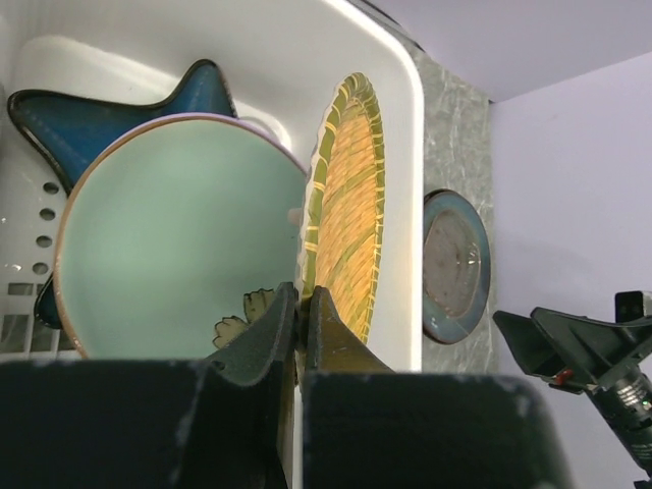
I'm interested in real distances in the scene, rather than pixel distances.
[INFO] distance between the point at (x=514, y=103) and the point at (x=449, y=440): 0.890 m.
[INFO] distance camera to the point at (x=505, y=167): 0.792 m.
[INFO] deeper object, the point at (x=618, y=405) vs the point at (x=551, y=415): The point at (x=551, y=415).
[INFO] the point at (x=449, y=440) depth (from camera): 0.030 m.
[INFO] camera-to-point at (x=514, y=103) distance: 0.784 m.
